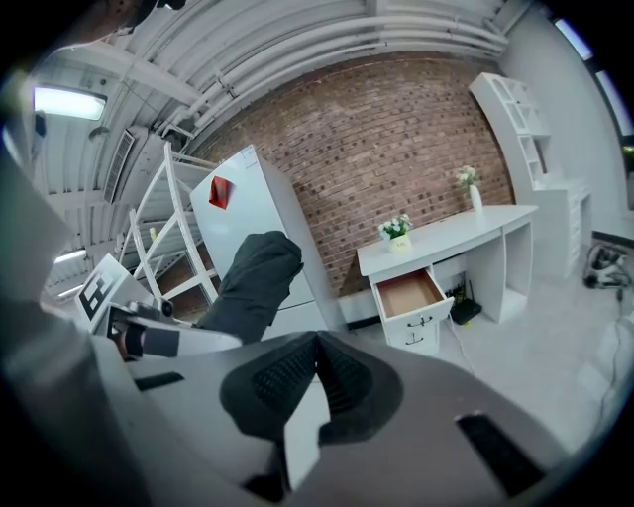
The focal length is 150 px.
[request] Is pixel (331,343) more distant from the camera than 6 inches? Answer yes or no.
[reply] No.
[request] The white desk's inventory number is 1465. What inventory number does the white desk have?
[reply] The white desk's inventory number is 1465.
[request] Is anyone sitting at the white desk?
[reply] No, nobody is.
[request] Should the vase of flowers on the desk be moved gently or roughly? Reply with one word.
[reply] Gently
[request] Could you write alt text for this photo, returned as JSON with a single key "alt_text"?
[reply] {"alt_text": "Wide fisheye view from a gripper of a room with a brick wall, a white fridge and a white desk with flowers on top."}
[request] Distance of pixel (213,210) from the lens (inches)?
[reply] 27.9 inches.
